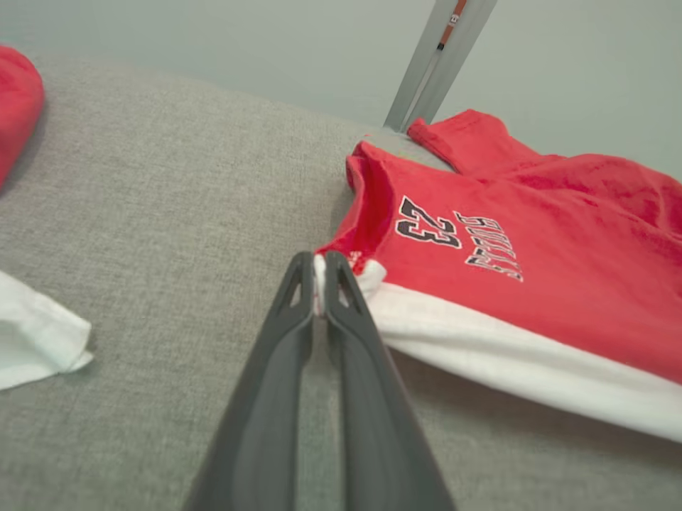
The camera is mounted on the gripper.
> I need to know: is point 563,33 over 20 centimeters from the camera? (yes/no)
yes
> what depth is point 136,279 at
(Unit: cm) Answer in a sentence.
Point 136,279 has a depth from the camera of 12.7 centimeters.
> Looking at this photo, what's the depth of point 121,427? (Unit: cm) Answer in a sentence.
The distance between the camera and point 121,427 comes out to 9.7 centimeters.
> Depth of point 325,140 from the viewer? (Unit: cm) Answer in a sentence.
The camera sees point 325,140 at a depth of 24.6 centimeters.
